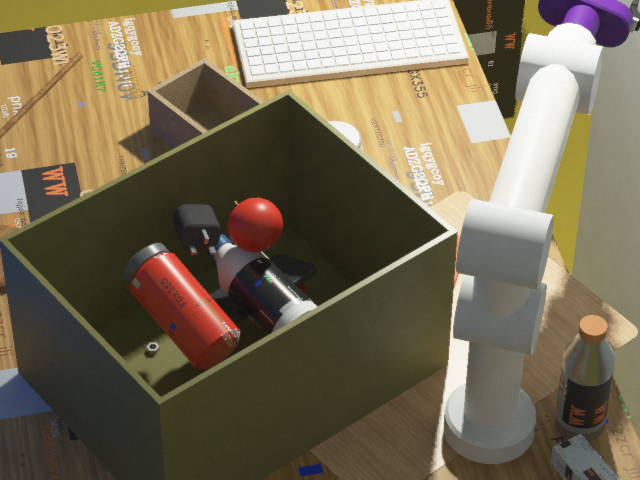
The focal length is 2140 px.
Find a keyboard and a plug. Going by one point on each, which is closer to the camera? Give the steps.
Keyboard: pixel (348, 42), depth ≈ 287.8 cm
Plug: pixel (197, 227), depth ≈ 240.4 cm
Depths: 240.4 < 287.8
Closer: plug
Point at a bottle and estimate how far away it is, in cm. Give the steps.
Position in the image: (585, 381)
Edges: (561, 374), (611, 381)
Size in pixels = sqrt((611 - 561)^2 + (381 - 374)^2) = 50 px
Actual size ≈ 5.5 cm
Distance = focal length * actual size / size in pixels = 2140 * 5.5 / 50 = 235.4 cm
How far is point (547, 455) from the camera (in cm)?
239.9
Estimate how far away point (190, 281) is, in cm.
236.7
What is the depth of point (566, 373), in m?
2.352
